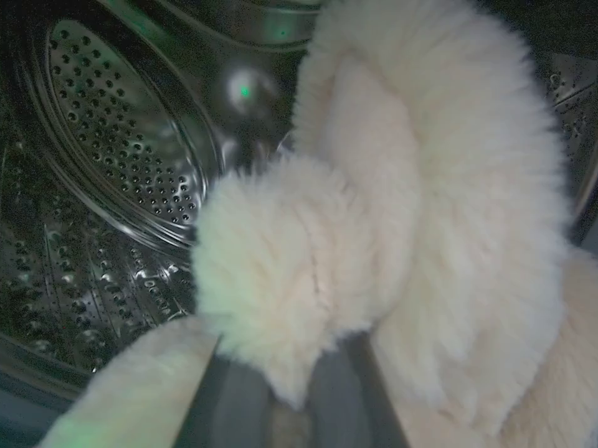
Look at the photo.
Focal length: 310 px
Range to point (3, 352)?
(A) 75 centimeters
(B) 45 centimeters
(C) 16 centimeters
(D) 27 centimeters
C
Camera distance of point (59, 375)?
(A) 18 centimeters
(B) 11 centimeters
A
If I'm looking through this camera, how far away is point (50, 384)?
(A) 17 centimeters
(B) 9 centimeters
A
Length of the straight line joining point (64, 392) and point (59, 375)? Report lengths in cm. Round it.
1 centimeter
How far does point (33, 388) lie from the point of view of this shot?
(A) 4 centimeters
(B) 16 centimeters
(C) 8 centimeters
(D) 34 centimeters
B
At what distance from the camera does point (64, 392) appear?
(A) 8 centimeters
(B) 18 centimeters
B
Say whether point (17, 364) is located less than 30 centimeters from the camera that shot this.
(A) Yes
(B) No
A
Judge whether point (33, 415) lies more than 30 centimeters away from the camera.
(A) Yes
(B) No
B
